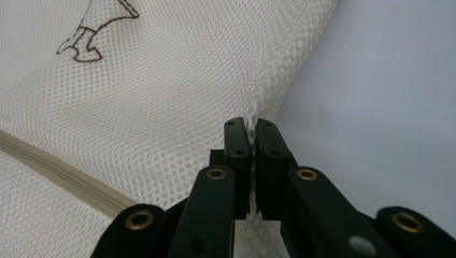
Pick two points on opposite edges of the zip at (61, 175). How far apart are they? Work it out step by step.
Actual span ~ 1.5 cm
Opposite edges: (57, 184), (68, 164)
Apparent span = sqrt((68 - 57)**2 + (184 - 164)**2) = 23 px
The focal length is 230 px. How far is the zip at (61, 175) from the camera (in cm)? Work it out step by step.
Depth = focal length * actual span / apparent span = 230 * 1.5 / 23 = 15.0 cm
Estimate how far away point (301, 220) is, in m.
0.06
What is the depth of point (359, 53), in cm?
16.0
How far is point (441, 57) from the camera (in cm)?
14.9
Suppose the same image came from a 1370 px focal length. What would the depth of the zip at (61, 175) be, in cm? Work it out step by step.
Depth = focal length * actual span / apparent span = 1370 * 1.5 / 23 = 89.3 cm
